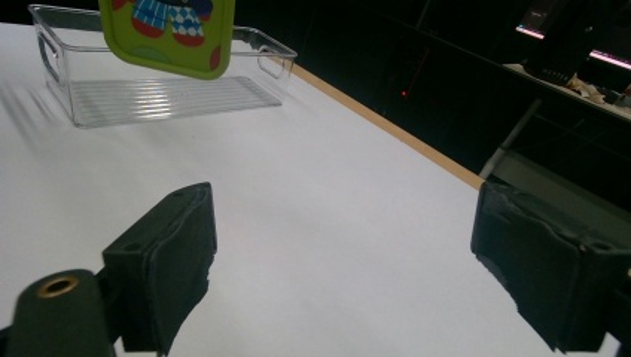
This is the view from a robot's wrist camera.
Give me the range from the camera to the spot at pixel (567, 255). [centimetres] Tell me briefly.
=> Approximately 6.2 cm.
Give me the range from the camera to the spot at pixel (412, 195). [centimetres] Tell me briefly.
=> Approximately 36.7 cm.
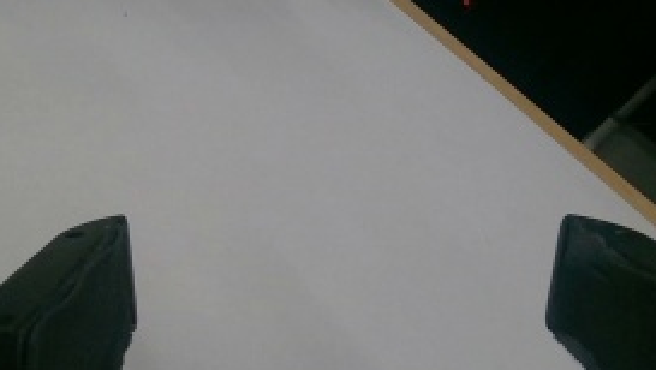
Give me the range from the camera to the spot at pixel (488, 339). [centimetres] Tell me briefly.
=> Approximately 23.1 cm.
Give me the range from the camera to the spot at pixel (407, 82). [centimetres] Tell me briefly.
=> Approximately 37.9 cm.
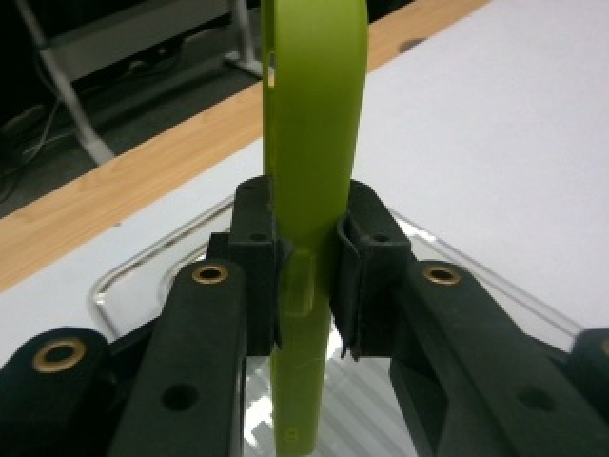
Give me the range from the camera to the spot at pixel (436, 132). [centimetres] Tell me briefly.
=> Approximately 30.3 cm.
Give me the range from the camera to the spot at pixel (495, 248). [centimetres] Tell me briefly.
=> Approximately 22.9 cm.
